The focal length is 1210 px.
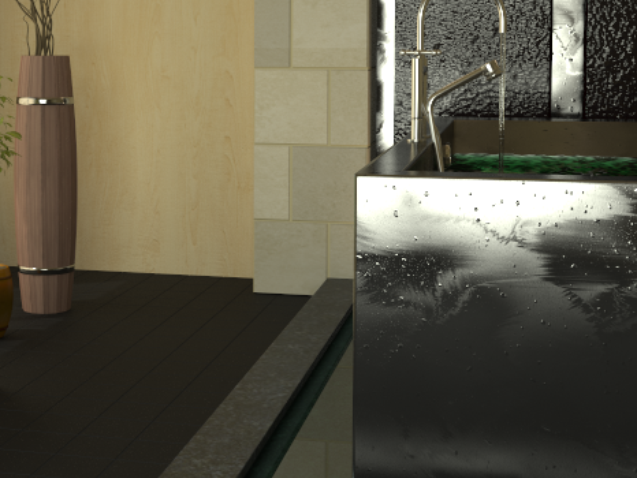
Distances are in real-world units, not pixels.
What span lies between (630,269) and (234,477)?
37.0 inches

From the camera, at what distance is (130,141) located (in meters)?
5.33

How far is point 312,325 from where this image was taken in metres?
4.09

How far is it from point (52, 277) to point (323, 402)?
4.91 feet

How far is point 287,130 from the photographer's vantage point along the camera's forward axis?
488 centimetres

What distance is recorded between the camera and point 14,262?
5.51m

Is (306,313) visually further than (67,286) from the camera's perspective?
No

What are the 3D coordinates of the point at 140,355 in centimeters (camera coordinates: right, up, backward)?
(-58, -38, -397)

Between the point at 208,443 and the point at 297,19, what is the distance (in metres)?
2.36

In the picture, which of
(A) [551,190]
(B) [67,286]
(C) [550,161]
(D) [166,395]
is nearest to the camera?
(A) [551,190]

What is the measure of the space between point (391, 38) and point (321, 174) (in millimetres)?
669

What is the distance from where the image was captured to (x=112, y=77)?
17.4ft

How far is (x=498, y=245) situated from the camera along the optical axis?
2.42m

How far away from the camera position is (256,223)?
4.96m

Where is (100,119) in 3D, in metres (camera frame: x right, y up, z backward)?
(-0.97, 0.53, -5.34)

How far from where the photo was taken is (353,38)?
4777mm

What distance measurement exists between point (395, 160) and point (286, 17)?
2.20 metres

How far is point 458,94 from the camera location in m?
4.76

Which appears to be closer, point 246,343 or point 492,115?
point 246,343

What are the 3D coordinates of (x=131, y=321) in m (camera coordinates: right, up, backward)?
(-0.69, -0.30, -4.46)

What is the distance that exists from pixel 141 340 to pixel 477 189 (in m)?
2.04

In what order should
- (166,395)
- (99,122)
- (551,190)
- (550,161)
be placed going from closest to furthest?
(551,190)
(166,395)
(550,161)
(99,122)
